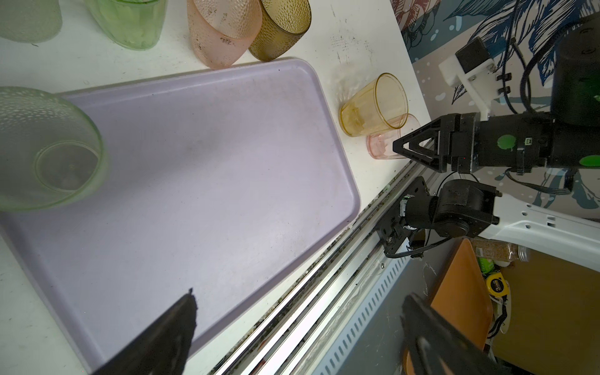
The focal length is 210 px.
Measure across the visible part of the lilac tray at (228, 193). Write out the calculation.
Actual span ≈ 28.0 cm
Edges: (156, 80), (203, 344)
Span in pixels = √((203 − 156)² + (344 − 80)²) = 268 px
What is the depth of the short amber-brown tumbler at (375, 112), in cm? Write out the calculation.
Actual span ≈ 7.3 cm
Edges: (359, 91), (389, 130)
Span in pixels = √((389 − 359)² + (130 − 91)²) = 49 px
Distance from the camera = focal length × actual span ÷ span in pixels = 210 × 7.3 ÷ 49 = 31.3 cm
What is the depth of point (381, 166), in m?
0.446
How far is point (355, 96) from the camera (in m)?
0.346
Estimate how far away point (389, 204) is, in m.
0.440
